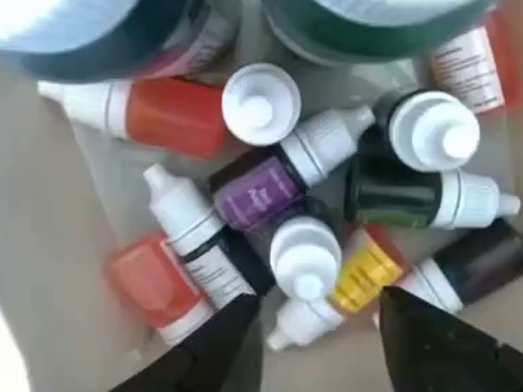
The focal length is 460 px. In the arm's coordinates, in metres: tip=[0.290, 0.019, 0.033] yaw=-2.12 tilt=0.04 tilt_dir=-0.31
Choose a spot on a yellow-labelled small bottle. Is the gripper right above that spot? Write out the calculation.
Yellow-labelled small bottle: at (361, 276)
Spot straight below the gripper: (324, 303)
Offset right in the picture ≈ 0.011 m
Offset up in the picture ≈ -0.001 m
Picture right, in the arm's axes = (cos(yaw), sin(yaw)) = (cos(-2.12), sin(-2.12)) = (-0.522, -0.853)
Picture up, in the arm's axes = (-sin(yaw), cos(yaw)) = (0.853, -0.522)
Move = offset right * picture right + offset up * picture up = 0.011 * (-0.522, -0.853) + (-0.001) * (0.853, -0.522) = (-0.007, -0.009) m
Goal = tip + move = (0.290, 0.019) + (-0.007, -0.009) = (0.283, 0.010) m
Length of the move = sqrt((-0.007)^2 + (-0.009)^2) = 0.011 m
Lined up (within 0.02 m)? 0.011 < 0.02, so yes
